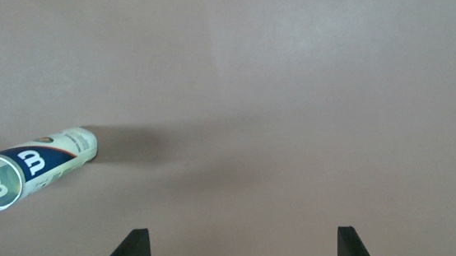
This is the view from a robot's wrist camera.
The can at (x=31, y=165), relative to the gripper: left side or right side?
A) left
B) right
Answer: A
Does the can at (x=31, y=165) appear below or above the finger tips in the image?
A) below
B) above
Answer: B
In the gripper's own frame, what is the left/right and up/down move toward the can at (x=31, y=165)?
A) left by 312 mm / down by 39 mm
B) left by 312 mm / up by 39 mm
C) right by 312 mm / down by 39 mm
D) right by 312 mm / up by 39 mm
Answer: A
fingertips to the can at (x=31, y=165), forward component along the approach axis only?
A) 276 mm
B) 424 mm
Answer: A
